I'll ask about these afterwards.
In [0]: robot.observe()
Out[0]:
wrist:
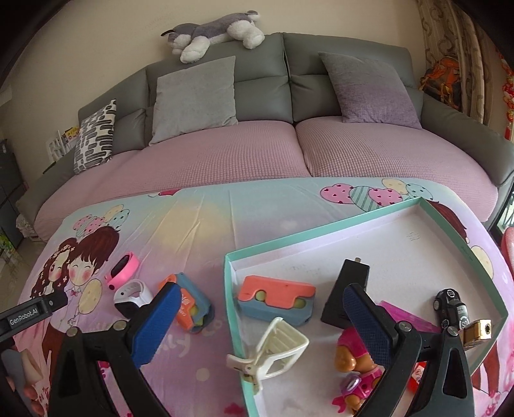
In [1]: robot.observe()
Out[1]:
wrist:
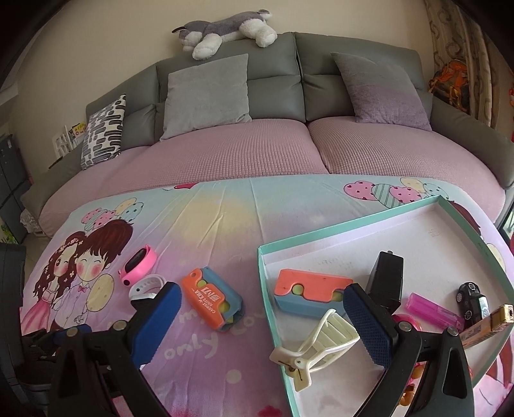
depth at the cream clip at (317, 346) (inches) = 4.0
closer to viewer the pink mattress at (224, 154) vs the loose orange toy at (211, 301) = loose orange toy
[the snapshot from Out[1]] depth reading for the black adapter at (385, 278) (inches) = 5.3
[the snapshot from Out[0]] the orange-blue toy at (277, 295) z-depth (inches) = 6.8
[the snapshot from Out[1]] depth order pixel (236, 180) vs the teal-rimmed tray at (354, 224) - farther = pixel (236, 180)
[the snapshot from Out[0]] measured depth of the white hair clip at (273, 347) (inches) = 4.8
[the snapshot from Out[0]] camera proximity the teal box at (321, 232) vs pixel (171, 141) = teal box at (321, 232)
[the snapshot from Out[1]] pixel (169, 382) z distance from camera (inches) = 5.0
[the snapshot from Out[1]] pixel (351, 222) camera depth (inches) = 8.0
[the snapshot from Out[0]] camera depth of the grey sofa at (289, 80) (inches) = 29.4
